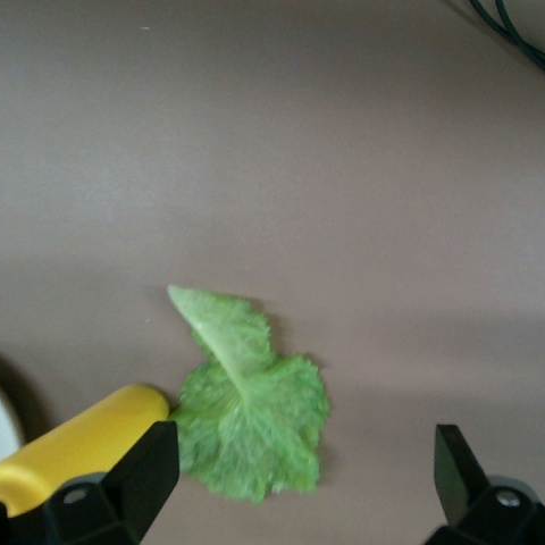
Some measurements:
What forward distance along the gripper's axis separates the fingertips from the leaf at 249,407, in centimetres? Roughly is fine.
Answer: 14
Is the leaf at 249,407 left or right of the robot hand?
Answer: left
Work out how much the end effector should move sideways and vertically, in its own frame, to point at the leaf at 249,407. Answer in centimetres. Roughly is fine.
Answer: left by 5 / down by 5
